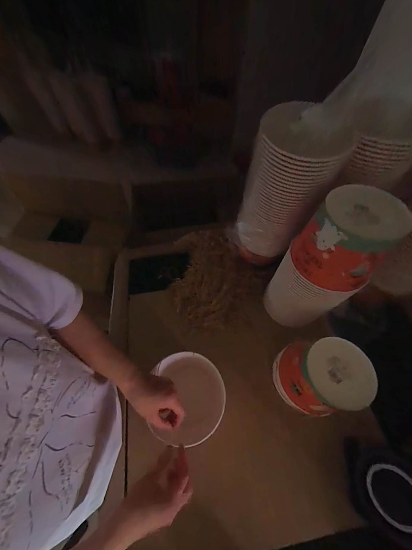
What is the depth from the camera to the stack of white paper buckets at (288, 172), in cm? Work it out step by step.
Edge pixels: (344, 126), (251, 260)
True size parallel to the image plane ≈ 36.0 cm
Apparent size = √((344 - 251)² + (260 - 126)²) = 163 px
Focal length ≈ 210 px
Depth = focal length × true size / apparent size = 210 × 36.0 / 163 = 46.4 cm
